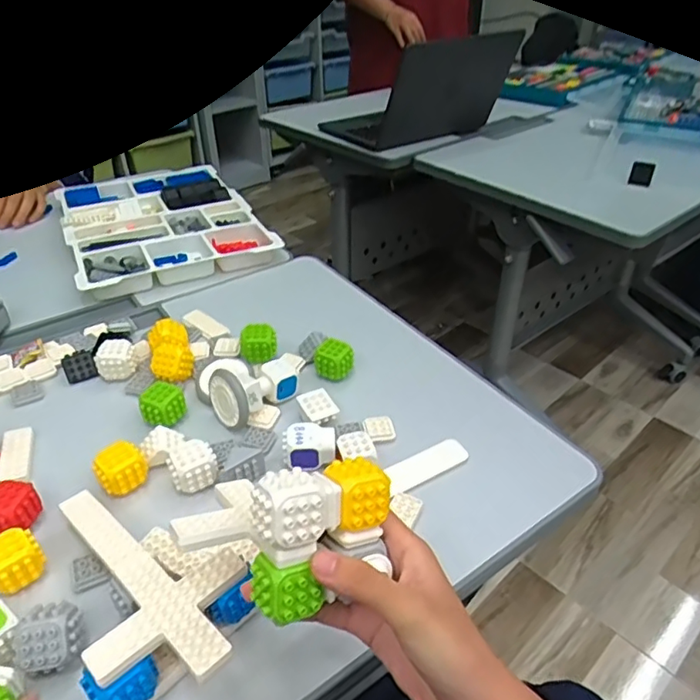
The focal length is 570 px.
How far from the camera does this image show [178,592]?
0.363 meters

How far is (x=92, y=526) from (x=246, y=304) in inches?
14.40

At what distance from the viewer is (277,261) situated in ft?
2.677

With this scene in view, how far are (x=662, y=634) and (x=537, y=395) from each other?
2.350ft

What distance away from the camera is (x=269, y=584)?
0.975 ft

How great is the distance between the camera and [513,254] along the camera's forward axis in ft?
3.723

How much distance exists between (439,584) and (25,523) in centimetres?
32.6

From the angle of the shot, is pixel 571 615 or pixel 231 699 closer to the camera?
pixel 231 699

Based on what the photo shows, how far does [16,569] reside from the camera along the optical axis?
1.316 feet

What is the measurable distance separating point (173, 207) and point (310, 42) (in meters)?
1.992

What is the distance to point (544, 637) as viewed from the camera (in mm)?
1034

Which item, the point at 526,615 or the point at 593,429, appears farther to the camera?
the point at 593,429

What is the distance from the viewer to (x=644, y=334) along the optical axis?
161.4cm

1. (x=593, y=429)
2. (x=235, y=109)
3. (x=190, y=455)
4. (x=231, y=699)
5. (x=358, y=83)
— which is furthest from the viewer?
(x=235, y=109)

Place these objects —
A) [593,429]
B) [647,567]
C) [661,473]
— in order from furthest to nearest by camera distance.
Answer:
[593,429], [661,473], [647,567]

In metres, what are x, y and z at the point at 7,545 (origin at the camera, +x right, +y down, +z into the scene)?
(-0.244, 0.139, 0.405)

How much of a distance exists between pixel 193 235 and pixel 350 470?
1.924 ft

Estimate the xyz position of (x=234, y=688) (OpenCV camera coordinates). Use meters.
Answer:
(-0.074, 0.216, 0.364)

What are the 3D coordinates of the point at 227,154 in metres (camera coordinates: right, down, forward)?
(-0.565, -0.904, 2.636)

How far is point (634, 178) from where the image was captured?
104.5 centimetres

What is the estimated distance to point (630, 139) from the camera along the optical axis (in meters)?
1.184

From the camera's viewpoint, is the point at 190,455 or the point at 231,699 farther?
the point at 190,455

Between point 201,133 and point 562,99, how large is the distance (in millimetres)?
1608
